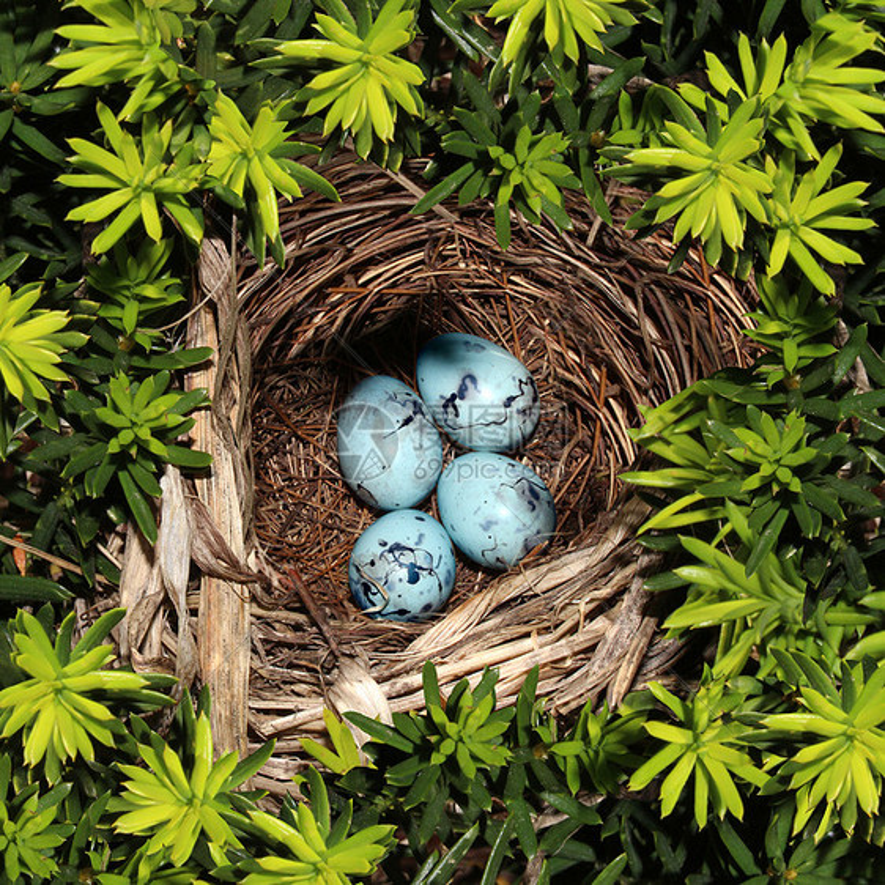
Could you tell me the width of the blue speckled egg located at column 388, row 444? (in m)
0.023 m
